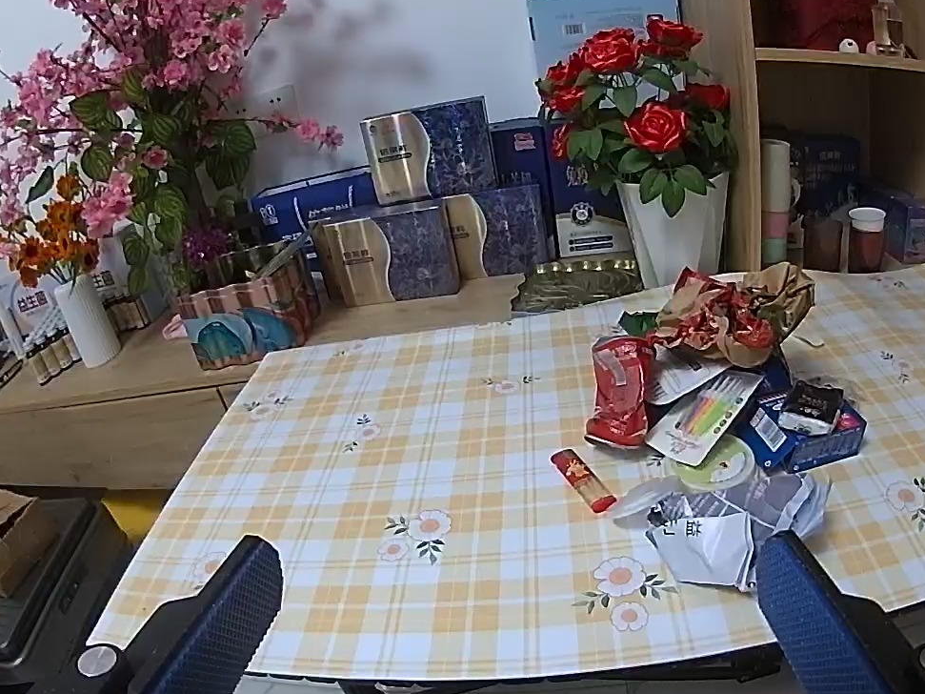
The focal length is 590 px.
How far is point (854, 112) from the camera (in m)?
0.972
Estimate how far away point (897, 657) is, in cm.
6.6
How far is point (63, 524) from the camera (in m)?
0.847
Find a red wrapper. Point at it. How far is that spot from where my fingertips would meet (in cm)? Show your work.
Where the fingertips would meet: at (512, 521), depth ≈ 13.1 cm
Red wrapper: at (620, 360), depth ≈ 51.9 cm
Forward = object depth - fingertip depth = 51.9 - 13.1 = 38.8 cm
Right of the fingertips ≈ 9.6 cm
Down from the fingertips ≈ -4.2 cm
Total distance = √(forward² + right² + down²) = √(38.8² + 9.6² + (-4.2)²) = 40.2 cm
